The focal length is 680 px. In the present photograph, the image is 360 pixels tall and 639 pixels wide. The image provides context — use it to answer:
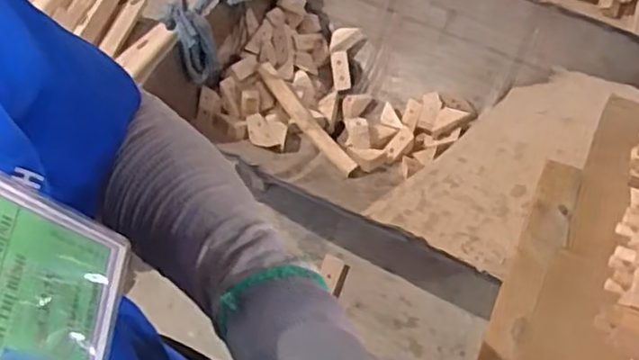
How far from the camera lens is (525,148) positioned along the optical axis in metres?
1.175

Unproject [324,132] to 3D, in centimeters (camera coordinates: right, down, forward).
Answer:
(1.0, -9.9, 143.8)

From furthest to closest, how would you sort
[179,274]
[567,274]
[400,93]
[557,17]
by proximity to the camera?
[400,93] > [557,17] > [567,274] > [179,274]

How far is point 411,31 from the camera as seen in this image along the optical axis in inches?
58.10

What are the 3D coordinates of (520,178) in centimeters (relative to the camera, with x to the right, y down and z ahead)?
(32.8, -0.2, 111.6)

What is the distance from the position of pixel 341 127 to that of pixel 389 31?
0.238 meters

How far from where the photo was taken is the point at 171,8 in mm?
1304

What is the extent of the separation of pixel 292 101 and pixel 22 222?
123.3 cm

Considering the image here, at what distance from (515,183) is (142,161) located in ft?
2.826

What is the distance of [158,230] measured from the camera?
13.45 inches

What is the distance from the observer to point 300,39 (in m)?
1.524

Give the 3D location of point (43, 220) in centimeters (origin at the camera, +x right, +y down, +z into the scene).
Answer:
(-10.1, 1.5, 25.0)

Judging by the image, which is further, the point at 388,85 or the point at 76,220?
the point at 388,85

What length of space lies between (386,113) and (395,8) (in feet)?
0.754

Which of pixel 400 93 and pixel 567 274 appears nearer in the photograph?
pixel 567 274

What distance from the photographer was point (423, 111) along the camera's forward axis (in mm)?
1429

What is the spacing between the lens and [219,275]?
11.97 inches

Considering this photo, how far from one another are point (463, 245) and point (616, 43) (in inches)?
20.78

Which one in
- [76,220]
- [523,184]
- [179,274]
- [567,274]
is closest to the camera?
[76,220]

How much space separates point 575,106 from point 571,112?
20 millimetres

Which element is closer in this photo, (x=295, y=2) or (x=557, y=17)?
(x=557, y=17)

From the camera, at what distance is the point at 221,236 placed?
1.031ft

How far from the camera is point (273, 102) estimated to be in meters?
1.465
